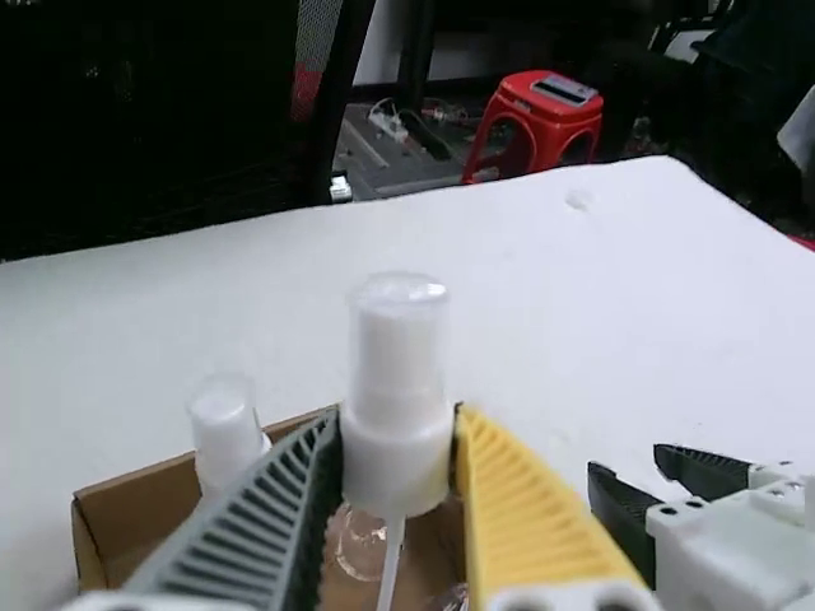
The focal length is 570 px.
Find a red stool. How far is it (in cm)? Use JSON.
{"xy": [553, 111], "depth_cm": 148.7}
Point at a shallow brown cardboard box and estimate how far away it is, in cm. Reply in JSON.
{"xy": [125, 514], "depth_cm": 25.6}
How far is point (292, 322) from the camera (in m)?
0.388
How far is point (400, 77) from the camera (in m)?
2.030
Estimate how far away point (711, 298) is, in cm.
46.2
